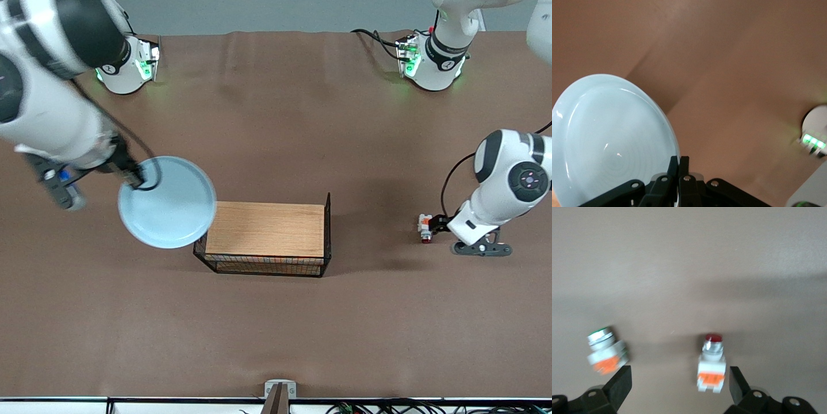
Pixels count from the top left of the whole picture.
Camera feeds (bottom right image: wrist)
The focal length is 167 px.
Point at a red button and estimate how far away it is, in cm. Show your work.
Pixel: (712, 364)
Edges: (710, 388), (715, 334)
Span in the image = sqrt((715 - 710)^2 + (388 - 334)^2) = 54 px
Actual span ≈ 7.7 cm
Distance from the camera = focal length * actual span / span in the image = 167 * 7.7 / 54 = 23.8 cm
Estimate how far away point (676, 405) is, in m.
0.273
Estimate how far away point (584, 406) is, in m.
0.095
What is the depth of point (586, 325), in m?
0.255
